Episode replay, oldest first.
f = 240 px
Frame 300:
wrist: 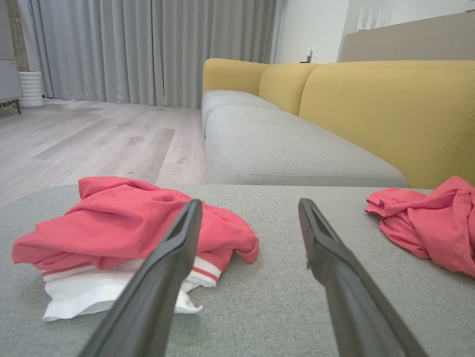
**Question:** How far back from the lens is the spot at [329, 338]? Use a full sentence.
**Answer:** The spot at [329, 338] is at a depth of 17.6 cm.

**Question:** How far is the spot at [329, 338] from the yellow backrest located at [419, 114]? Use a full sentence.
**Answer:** As the crow flies, the spot at [329, 338] to the yellow backrest located at [419, 114] is 80.6 cm.

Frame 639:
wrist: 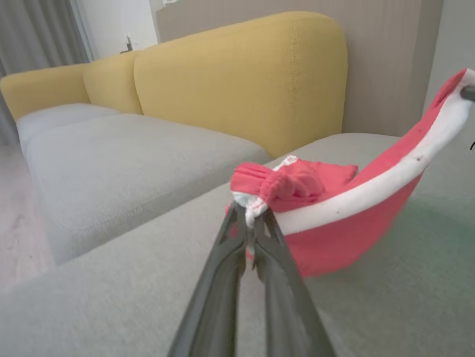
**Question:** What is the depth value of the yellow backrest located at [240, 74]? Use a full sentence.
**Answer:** The yellow backrest located at [240, 74] lies at roughly 76.6 cm from the camera.

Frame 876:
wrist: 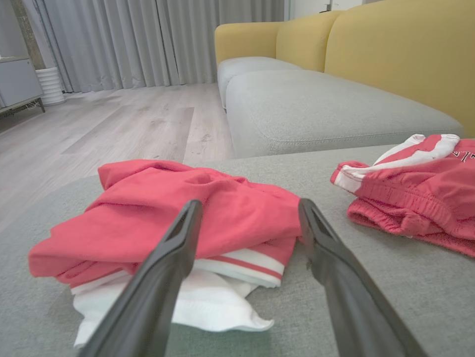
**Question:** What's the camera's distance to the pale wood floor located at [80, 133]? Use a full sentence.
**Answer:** From the lens, the pale wood floor located at [80, 133] is about 174.9 cm away.

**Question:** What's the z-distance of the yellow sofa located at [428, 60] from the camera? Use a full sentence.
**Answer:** As far as I can tell, the yellow sofa located at [428, 60] is 73.4 cm from the camera.

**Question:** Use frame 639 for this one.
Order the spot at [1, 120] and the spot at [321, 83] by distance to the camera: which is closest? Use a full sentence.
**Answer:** Checking the spot at [1, 120] against the spot at [321, 83], the one with less depth is the spot at [321, 83].

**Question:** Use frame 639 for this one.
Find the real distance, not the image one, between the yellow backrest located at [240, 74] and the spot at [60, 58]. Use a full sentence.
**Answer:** A straight line from the yellow backrest located at [240, 74] to the spot at [60, 58] would be 306.1 cm long.

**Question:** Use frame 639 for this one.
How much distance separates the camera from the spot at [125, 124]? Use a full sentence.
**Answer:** The spot at [125, 124] lies at roughly 107.4 cm from the camera.

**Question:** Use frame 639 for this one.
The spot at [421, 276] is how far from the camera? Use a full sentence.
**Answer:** The estimated depth of the spot at [421, 276] from the camera is 20.9 cm.

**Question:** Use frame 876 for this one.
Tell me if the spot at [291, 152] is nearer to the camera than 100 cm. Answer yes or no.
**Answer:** Yes

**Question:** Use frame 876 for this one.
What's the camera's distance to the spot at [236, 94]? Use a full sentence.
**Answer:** The camera's distance to the spot at [236, 94] comes out to 106.5 cm.

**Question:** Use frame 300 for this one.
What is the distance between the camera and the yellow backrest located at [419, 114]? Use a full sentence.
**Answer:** The camera depth at the yellow backrest located at [419, 114] is 72.4 cm.

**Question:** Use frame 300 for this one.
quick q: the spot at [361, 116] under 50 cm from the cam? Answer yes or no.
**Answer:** No

